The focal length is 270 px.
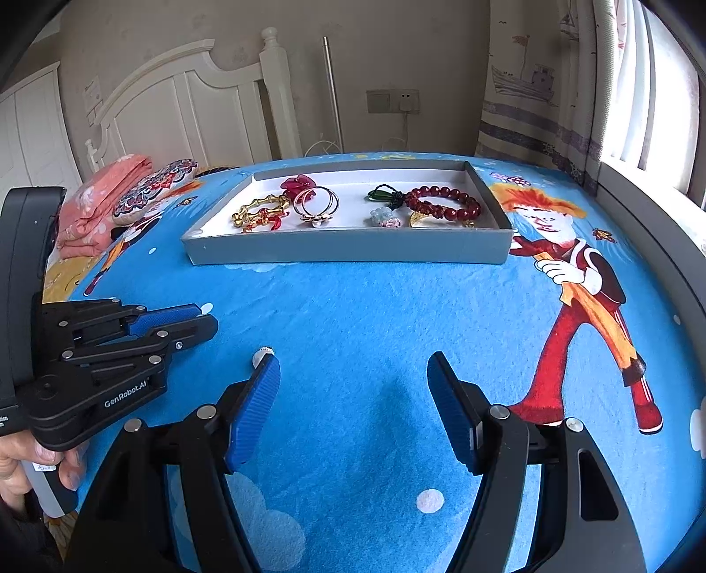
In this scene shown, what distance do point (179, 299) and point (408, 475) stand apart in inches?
8.79

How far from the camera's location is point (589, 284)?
166mm

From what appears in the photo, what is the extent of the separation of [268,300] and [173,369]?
0.089 m

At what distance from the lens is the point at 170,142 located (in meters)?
0.893

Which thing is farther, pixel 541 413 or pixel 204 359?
pixel 204 359

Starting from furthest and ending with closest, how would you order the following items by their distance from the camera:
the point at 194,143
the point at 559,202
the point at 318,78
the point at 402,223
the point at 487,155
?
the point at 194,143 > the point at 318,78 > the point at 487,155 > the point at 559,202 > the point at 402,223

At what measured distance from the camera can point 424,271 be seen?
19.9 centimetres

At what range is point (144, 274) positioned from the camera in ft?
0.817

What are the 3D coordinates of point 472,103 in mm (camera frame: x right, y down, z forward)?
(385, -618, 674)

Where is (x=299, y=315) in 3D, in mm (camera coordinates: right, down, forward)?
(-37, 16, 181)

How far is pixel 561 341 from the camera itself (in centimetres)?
13.8

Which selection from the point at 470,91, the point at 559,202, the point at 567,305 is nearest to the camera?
the point at 567,305

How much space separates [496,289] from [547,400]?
88 mm

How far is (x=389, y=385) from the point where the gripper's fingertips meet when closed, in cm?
2.3

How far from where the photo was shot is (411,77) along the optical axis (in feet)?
2.174

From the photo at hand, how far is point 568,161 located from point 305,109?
2.753ft

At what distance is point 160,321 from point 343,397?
0.132 metres

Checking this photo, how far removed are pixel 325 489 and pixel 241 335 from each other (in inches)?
4.50

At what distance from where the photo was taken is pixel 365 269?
0.676 ft

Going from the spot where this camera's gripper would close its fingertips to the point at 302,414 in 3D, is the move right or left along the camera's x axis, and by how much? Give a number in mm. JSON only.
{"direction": "left", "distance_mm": 28}

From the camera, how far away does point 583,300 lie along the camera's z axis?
0.157 meters

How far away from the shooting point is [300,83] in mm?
731

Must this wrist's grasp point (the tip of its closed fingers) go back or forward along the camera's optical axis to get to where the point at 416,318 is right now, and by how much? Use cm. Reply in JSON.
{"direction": "forward", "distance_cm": 3.9}

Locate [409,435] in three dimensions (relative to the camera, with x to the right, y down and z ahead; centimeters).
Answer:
(2.6, 7.0, 11.6)

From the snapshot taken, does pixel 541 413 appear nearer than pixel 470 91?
Yes

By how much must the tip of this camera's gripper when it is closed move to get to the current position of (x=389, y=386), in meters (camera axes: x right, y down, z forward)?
(0.017, 0.014, 0.008)

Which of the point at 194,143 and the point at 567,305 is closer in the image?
the point at 567,305
